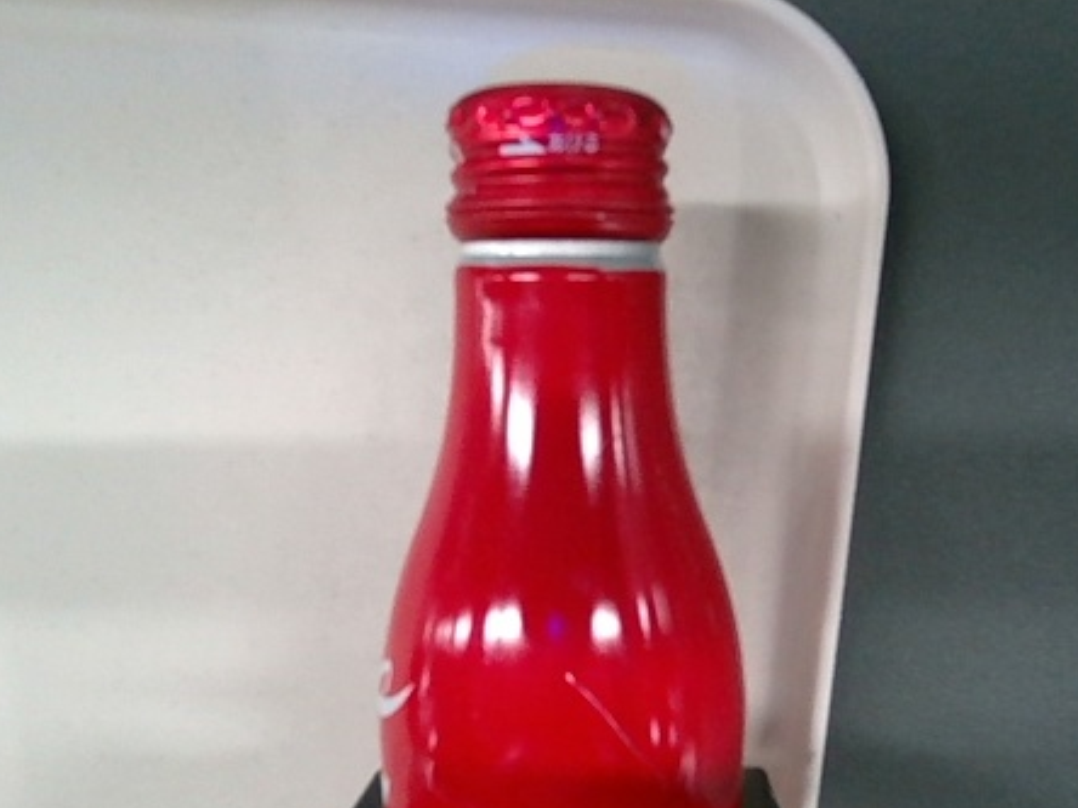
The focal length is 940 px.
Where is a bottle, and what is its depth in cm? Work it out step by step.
Pixel: (562, 685)
Edges: (401, 579), (722, 579)
Size in pixels = 722 - 401 = 321 px
Actual size ≈ 4.1 cm
Distance from the camera = focal length · actual size / size in pixels = 940 · 4.1 / 321 = 12.0 cm
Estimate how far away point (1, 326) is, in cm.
17.3
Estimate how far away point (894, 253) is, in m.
0.17
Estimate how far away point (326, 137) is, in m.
0.17
